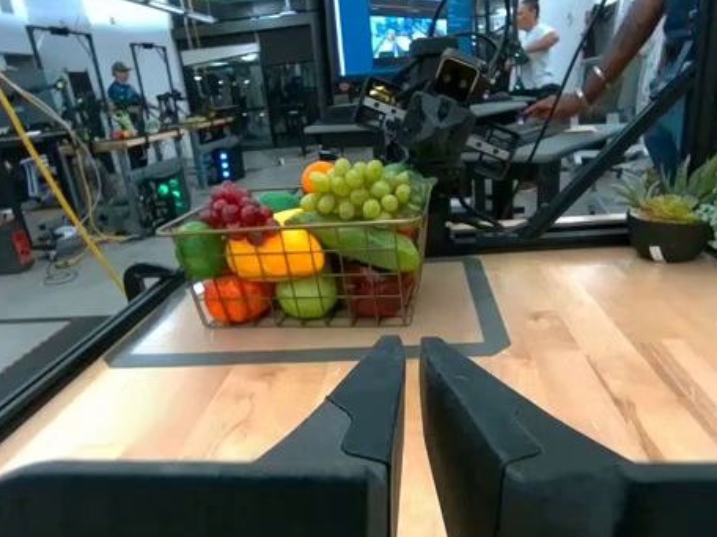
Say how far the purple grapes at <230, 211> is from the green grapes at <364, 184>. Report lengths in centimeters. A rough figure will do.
14 cm

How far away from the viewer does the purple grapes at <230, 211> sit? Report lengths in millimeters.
531 mm

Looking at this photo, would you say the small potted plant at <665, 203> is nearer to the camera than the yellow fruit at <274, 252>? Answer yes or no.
no

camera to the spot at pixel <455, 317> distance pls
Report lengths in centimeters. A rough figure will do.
55 cm

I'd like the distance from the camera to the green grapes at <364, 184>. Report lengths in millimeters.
515 mm

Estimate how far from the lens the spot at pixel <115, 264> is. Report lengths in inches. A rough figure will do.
148 in

